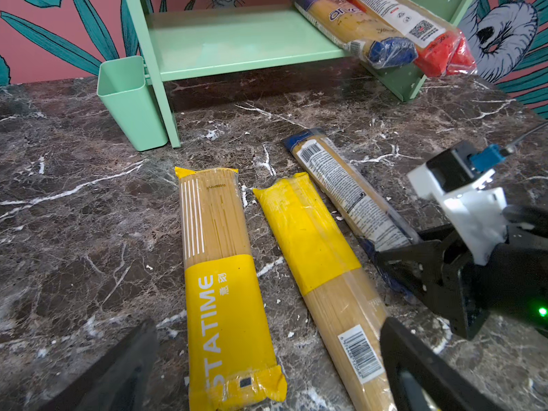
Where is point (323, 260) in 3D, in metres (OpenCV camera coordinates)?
(0.057, 0.059, 0.273)

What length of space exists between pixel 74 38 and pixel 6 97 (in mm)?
170

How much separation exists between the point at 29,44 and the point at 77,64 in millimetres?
78

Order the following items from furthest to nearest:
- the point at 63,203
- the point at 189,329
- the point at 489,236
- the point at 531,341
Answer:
the point at 63,203 > the point at 531,341 > the point at 189,329 > the point at 489,236

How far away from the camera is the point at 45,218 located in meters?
0.301

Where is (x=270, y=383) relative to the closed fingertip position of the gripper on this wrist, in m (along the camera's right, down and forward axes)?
(0.000, 0.098, 0.112)

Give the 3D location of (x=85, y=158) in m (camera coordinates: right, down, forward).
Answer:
(-0.307, -0.072, 0.363)

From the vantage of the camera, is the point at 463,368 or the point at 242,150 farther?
the point at 242,150

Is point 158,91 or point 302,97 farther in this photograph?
point 302,97

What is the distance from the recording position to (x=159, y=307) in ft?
0.841

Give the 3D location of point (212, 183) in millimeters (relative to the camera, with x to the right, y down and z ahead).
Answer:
(-87, -29, 319)

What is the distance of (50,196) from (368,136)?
0.526m

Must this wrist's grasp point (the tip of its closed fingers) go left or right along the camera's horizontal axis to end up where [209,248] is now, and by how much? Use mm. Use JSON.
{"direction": "left", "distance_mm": 72}

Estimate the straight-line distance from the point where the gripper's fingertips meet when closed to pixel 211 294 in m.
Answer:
0.161

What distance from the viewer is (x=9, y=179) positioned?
330 mm

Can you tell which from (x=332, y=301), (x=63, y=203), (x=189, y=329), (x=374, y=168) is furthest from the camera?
(x=374, y=168)

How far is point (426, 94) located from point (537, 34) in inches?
11.78

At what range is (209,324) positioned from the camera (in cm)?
22.3

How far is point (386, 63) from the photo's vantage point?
1.031ft

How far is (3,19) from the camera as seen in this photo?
15.98 inches

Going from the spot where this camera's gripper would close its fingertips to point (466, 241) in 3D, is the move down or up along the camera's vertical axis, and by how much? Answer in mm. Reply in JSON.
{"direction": "up", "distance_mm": 20}

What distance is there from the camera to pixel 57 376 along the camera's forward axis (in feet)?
0.712

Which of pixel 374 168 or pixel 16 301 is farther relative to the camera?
pixel 374 168

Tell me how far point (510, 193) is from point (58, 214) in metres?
0.686

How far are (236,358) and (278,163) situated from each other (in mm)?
267

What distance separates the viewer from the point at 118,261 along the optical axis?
27.9 cm

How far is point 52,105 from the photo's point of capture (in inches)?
16.85
